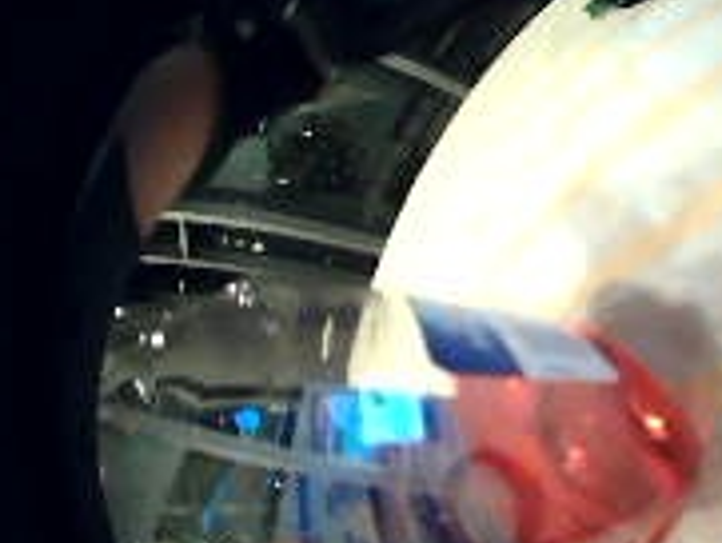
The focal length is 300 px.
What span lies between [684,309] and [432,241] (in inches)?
11.86

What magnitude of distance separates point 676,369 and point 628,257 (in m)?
0.058

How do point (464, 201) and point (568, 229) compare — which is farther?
point (464, 201)

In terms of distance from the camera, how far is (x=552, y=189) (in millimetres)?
168

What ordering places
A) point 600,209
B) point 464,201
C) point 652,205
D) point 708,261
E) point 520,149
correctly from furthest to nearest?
point 464,201, point 520,149, point 600,209, point 652,205, point 708,261

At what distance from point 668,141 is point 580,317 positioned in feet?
0.335

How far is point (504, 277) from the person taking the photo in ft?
0.644

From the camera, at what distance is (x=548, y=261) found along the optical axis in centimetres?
15.4

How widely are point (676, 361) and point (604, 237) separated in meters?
0.074

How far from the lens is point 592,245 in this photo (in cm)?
12.3

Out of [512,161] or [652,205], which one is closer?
[652,205]

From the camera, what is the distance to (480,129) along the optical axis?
1.040 ft

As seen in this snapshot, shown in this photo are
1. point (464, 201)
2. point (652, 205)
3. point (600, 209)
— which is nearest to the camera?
point (652, 205)

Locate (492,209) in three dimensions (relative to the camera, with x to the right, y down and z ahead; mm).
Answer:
(102, -55, 239)

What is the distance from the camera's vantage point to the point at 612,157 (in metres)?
0.124

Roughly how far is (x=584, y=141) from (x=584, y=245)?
0.076 m

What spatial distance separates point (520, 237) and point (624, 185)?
0.084 meters

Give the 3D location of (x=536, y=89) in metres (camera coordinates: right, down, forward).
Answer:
(0.127, -0.172, 0.225)

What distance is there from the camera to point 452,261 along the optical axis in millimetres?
293

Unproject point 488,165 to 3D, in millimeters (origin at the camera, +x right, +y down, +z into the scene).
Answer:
(108, -104, 270)

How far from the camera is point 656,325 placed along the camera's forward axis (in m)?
0.076

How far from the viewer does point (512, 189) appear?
0.217 m

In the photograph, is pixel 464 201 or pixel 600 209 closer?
pixel 600 209
